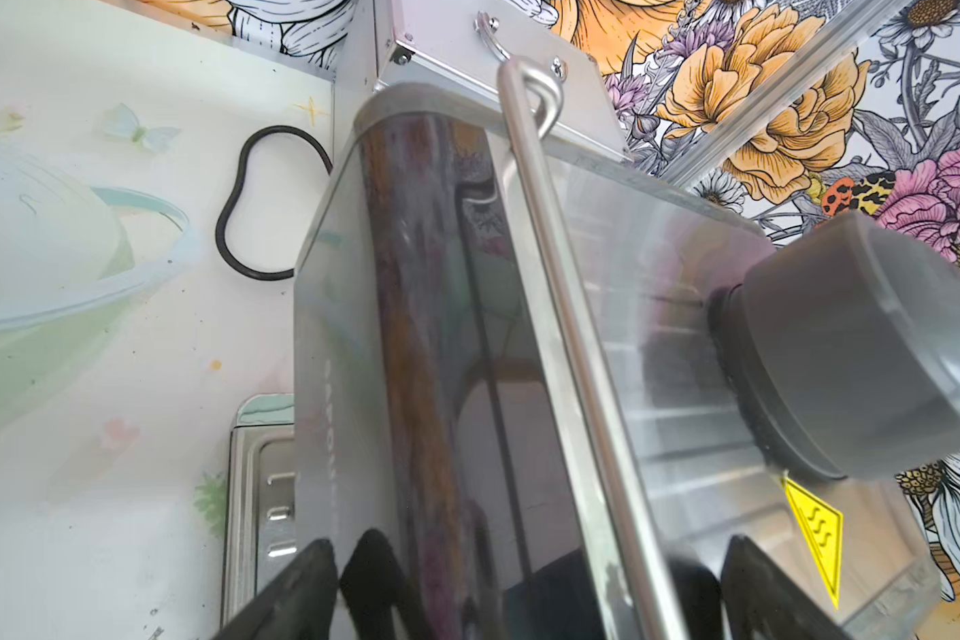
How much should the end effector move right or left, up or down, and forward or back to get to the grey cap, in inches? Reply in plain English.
From the current fingertip position, the grey cap is reached by moving 3.5in to the right, 1.1in up and 1.9in forward.
